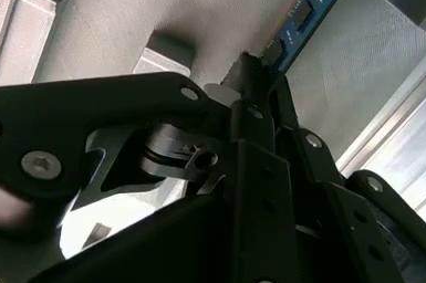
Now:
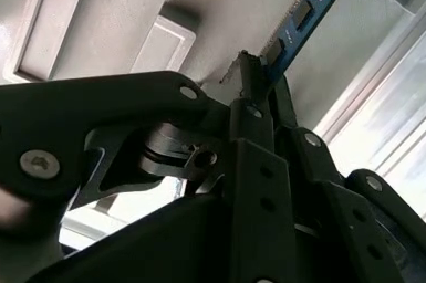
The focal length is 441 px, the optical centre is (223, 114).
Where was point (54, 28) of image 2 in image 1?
[23, 61]
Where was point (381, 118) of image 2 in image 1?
[405, 158]
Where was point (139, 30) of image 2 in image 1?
[125, 62]
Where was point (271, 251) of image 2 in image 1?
on the gripper
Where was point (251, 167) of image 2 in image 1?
on the gripper
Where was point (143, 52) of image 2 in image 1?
hidden
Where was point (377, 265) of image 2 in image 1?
on the gripper
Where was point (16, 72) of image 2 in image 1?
out of view
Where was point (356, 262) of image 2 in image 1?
on the gripper
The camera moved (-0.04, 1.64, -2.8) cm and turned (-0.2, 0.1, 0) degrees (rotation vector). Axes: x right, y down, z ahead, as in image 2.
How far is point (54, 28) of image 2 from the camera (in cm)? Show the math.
In image 1: (23, 61)
Lens distortion: small
Without the rotation = (23, 61) rotated by (0.2, -0.1, 0) degrees = (22, 59)
Shift in x = 22 − 54 = -32 px
Pixels from centre = 22 − 223 = -201 px
Depth = (focal length × move right − pixels from centre × move ahead) ÷ shift = (441 × (-0.04) − (-201) × (-2.8)) ÷ (-32) = (-17.64 − 562.8) ÷ (-32) = -580.44 ÷ (-32) = 18.1 cm
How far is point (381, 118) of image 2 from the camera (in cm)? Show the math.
In image 1: (405, 158)
Lens distortion: small
Without the rotation = (405, 158) rotated by (0.2, -0.1, 0) degrees = (404, 156)
Shift in y = 156 − 118 = 38 px
Pixels from centre = 156 − 114 = 42 px
Depth = (focal length × move down − pixels from centre × move ahead) ÷ shift = (441 × 1.64 − 42 × (-2.8)) ÷ 38 = (723.24 − (-117.6)) ÷ 38 = 840.84 ÷ 38 = 22.1 cm
